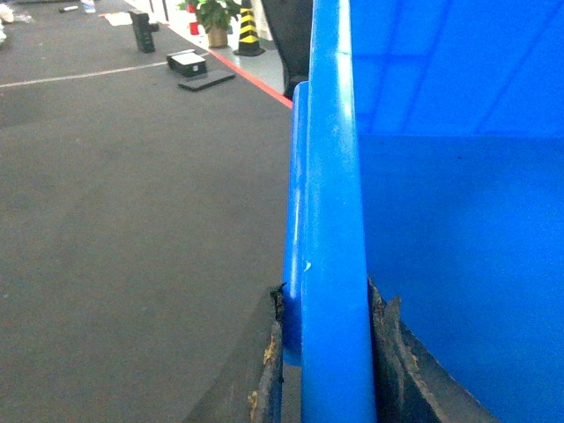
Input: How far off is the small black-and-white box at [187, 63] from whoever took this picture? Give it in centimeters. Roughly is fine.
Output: 106 cm
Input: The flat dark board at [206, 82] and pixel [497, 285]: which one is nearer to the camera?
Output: pixel [497, 285]
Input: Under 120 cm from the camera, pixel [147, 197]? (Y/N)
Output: Y
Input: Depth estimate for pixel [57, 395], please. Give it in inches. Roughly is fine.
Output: 13 in
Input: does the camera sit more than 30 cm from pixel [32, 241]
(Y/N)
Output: Y
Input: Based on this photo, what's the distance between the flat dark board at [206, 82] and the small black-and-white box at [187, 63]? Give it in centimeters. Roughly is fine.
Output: 11 cm
